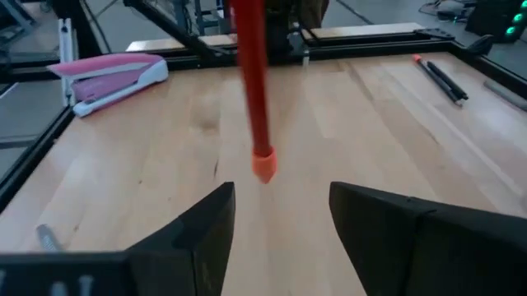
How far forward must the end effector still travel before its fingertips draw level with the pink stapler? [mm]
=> 344 millimeters
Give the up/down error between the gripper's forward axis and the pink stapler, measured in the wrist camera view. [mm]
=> up 10 millimeters
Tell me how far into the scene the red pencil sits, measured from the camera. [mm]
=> 72 millimeters
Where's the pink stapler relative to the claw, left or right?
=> left
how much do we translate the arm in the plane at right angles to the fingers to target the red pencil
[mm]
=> left 14 millimeters and up 52 millimeters
